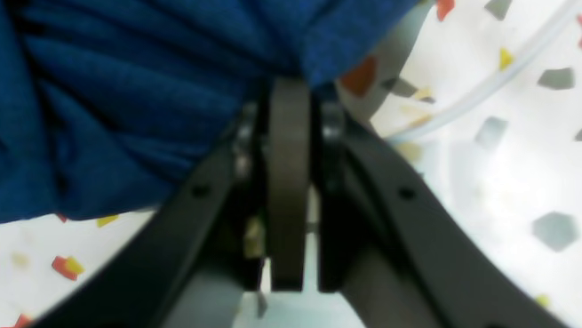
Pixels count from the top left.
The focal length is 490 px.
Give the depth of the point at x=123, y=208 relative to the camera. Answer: 6.5 in or so.
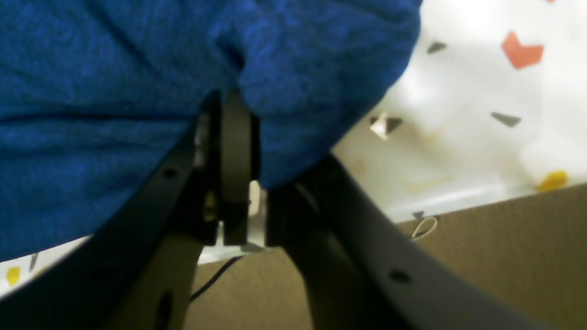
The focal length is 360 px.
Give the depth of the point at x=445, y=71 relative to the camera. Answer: 4.6 in or so.
